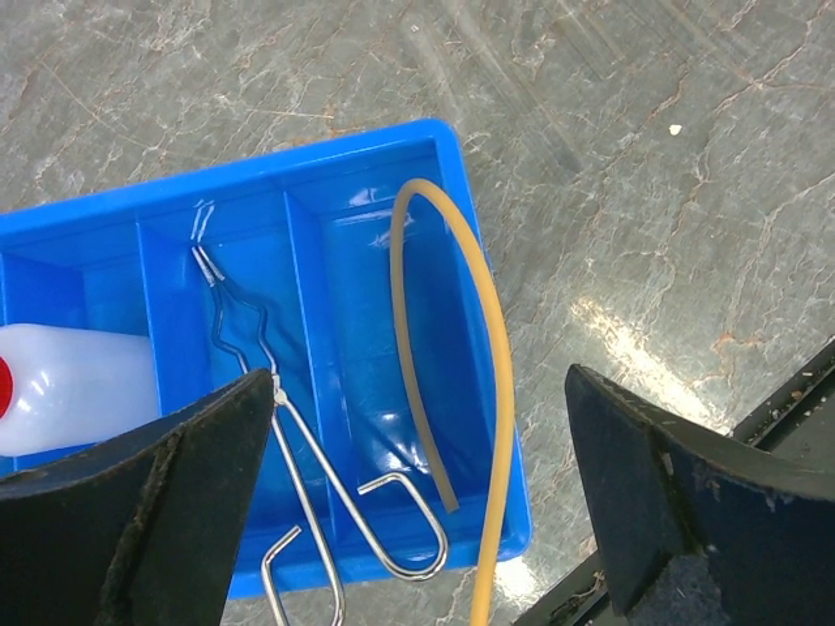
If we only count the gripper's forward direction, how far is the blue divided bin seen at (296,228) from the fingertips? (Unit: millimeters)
127
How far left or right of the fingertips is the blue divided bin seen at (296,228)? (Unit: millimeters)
66 to the left
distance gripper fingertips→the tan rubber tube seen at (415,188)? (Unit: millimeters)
126
